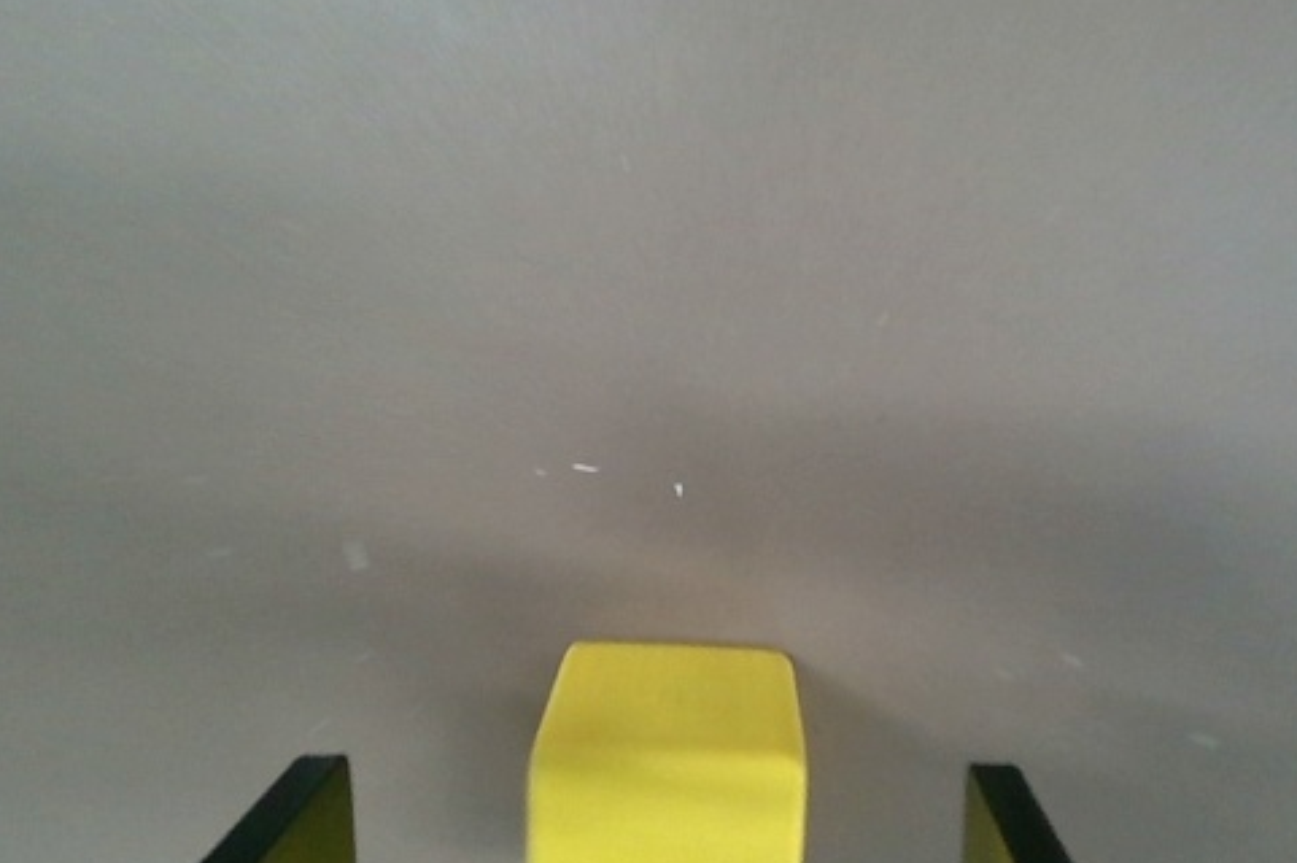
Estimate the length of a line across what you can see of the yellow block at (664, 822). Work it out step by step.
Physical size: about 4.7 cm
Edges: (528, 819), (800, 825)
Size in pixels = sqrt((800 - 528)^2 + (825 - 819)^2) = 272 px
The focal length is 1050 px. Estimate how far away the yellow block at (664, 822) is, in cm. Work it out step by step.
Depth = focal length * physical size / size in pixels = 1050 * 4.7 / 272 = 18.1 cm
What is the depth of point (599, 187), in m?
0.208
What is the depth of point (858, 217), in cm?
20.9
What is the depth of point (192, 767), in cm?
23.5
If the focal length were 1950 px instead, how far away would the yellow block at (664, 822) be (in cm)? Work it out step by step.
Depth = focal length * physical size / size in pixels = 1950 * 4.7 / 272 = 33.7 cm
